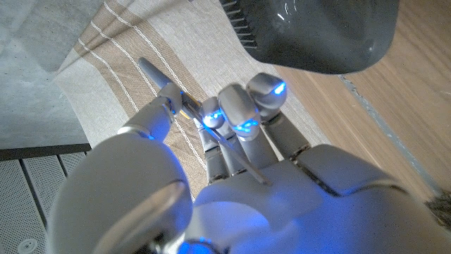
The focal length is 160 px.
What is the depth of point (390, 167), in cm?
28.0
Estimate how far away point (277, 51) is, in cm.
27.1
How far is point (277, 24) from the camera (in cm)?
27.7
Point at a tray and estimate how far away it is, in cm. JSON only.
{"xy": [318, 35], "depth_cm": 21.8}
